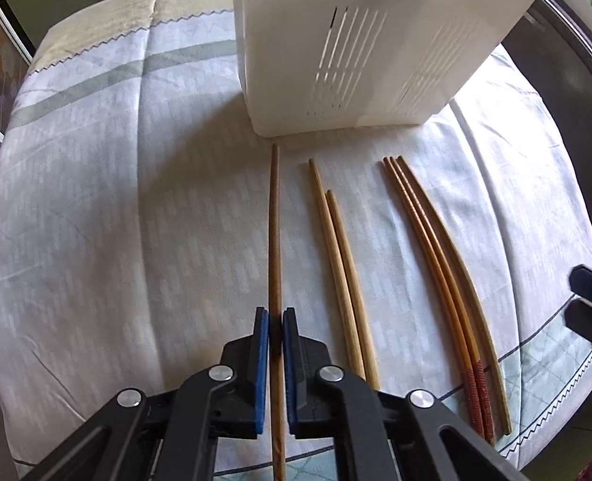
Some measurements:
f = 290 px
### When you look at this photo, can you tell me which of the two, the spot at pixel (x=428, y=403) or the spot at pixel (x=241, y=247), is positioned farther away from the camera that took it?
the spot at pixel (x=241, y=247)

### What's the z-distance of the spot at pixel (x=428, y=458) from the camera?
1.8 inches

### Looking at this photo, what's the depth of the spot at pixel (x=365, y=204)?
6.7 inches

